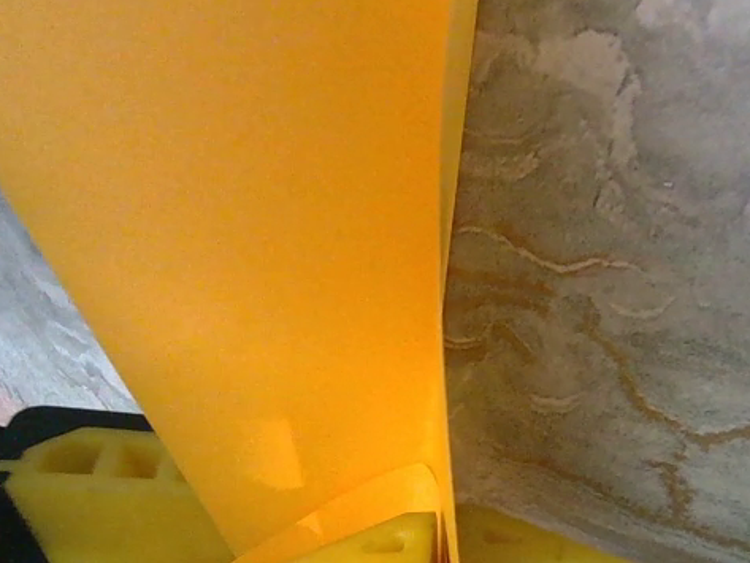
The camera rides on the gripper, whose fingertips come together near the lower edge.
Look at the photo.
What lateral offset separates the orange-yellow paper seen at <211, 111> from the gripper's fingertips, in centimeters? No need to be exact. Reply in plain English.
Compared with the fingertips, the orange-yellow paper seen at <211, 111> sits off to the side by 4 cm left.
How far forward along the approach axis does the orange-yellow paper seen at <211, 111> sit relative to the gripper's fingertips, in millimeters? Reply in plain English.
The forward offset of the orange-yellow paper seen at <211, 111> from the gripper's fingertips along the gripper's axis is 28 mm.
